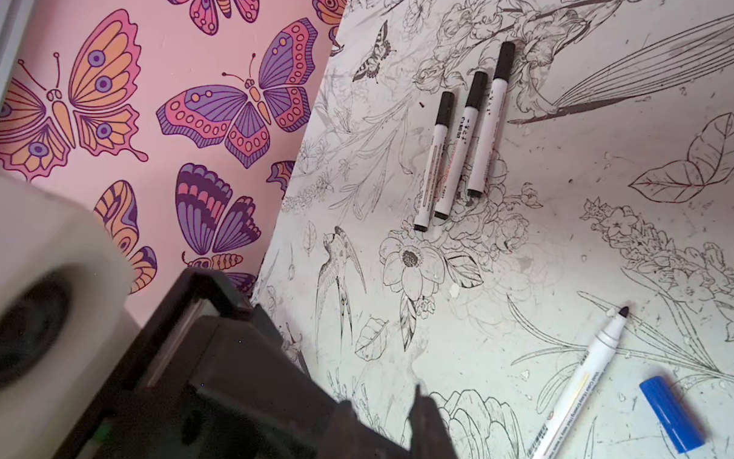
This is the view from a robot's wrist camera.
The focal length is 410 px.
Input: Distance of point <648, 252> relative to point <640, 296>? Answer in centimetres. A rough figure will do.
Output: about 3 cm
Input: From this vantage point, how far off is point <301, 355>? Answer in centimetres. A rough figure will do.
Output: about 54 cm
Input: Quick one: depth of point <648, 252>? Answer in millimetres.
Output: about 252 mm
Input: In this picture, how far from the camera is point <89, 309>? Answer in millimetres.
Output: about 74 mm
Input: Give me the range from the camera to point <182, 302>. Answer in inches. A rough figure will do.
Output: about 5 in
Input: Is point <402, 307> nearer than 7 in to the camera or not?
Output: no
